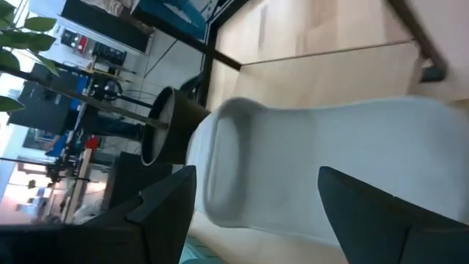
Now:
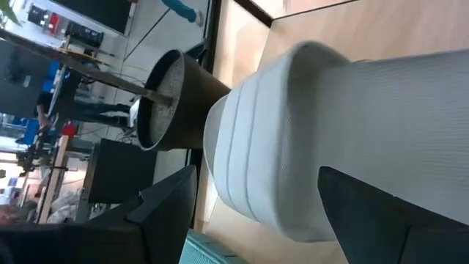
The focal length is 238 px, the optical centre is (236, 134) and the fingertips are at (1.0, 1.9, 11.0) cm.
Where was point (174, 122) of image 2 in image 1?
[167, 144]
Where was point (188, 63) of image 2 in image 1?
[179, 99]
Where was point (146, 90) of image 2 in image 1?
[148, 118]
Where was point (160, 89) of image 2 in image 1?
[162, 115]
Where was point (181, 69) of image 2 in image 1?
[173, 104]
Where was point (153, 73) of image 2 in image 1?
[155, 104]
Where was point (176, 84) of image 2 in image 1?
[170, 114]
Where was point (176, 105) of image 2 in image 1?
[168, 131]
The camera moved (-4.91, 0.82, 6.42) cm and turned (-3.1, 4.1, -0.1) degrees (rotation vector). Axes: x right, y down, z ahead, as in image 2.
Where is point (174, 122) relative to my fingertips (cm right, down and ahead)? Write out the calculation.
In image 1: (167, 144)
Lens distortion: small
Without the rotation = (167, 144) rotated by (3.1, -4.1, 0.1) degrees = (148, 131)
Parallax in x = 148 - 174 = -26 px
Pixels from centre = 148 - 236 = -88 px
Depth = (focal length × move right - pixels from centre × move ahead) / parallax = (238 × (-4.91) - (-88) × 6.42) / (-26) = (-1168.58 - (-564.96)) / (-26) = -603.62 / (-26) = 23.2 cm
Right of the camera = (x - centre x) × depth / focal length = (174 - 236) × 23.2 / 238 = -6.0 cm
Down from the camera = (y - centre y) × depth / focal length = (122 - 134) × 23.2 / 238 = -1.2 cm
Offset = (right, down, depth) - fingertips = (-6.0, -1.2, 23.2) - (1.0, 1.9, 11.0) = (-7.0, -3.1, 12.2) cm
If I closed now, would that point be between the fingertips? no
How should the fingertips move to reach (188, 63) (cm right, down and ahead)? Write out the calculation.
In image 1: (179, 99)
Lens distortion: small
Without the rotation = (179, 99) rotated by (3.1, -4.1, 0.1) degrees = (160, 85)
Parallax in x = 160 - 188 = -28 px
Pixels from centre = 160 - 236 = -76 px
Depth = (focal length × move right - pixels from centre × move ahead) / parallax = (238 × (-4.91) - (-76) × 6.42) / (-28) = (-1168.58 - (-487.92)) / (-28) = -680.66 / (-28) = 24.3 cm
Right of the camera = (x - centre x) × depth / focal length = (188 - 236) × 24.3 / 238 = -4.9 cm
Down from the camera = (y - centre y) × depth / focal length = (63 - 134) × 24.3 / 238 = -7.2 cm
Offset = (right, down, depth) - fingertips = (-4.9, -7.2, 24.3) - (1.0, 1.9, 11.0) = (-5.9, -9.1, 13.3) cm
If I closed now, would that point be between the fingertips? no
